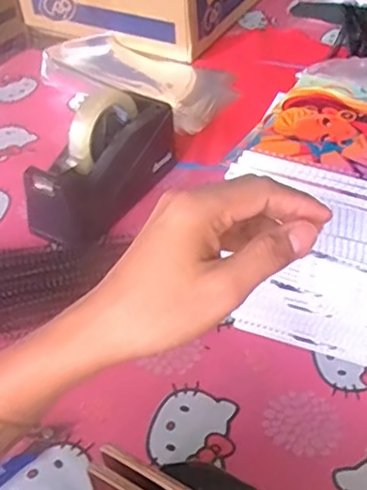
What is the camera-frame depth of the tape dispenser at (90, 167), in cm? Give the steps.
Edges: (158, 100), (42, 238)
Actual size across the line of sight ~ 20.5 cm
Size in pixels = sqrt((158 - 42)**2 + (238 - 100)**2) = 180 px
Focal length ~ 610 px
Depth = focal length * actual size / size in pixels = 610 * 20.5 / 180 = 69.5 cm
